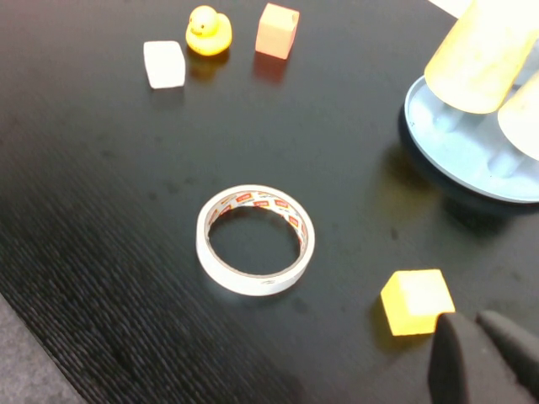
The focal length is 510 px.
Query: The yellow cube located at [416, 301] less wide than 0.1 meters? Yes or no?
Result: Yes.
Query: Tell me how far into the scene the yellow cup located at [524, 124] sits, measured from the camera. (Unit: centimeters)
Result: ~41 centimeters.
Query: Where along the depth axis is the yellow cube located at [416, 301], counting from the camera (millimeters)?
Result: ~343 millimeters.
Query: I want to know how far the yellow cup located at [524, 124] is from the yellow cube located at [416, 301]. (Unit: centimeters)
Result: ~18 centimeters.
